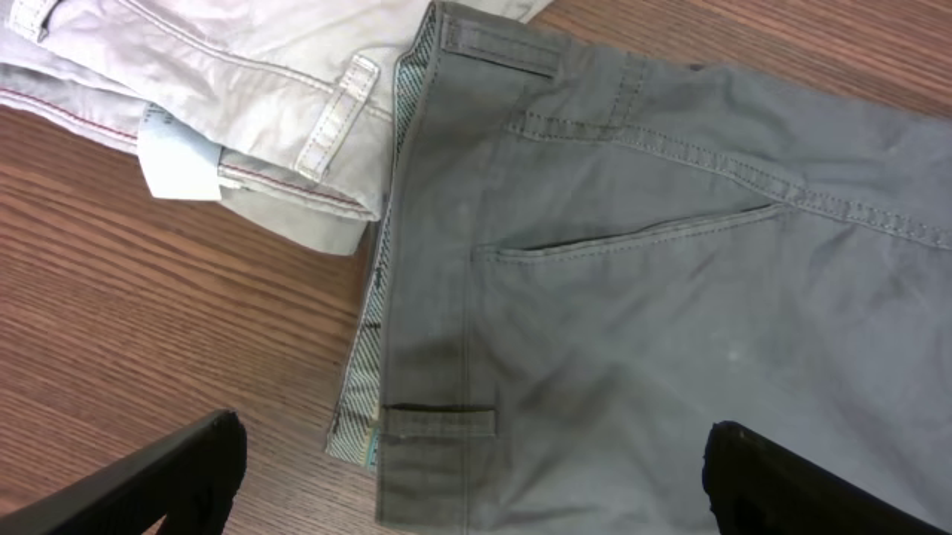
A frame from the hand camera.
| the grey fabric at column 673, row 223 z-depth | 24.6 cm |
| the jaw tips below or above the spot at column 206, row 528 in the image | above |
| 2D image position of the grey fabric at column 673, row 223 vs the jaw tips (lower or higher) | higher |
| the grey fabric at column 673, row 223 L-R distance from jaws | 10.0 cm to the right |
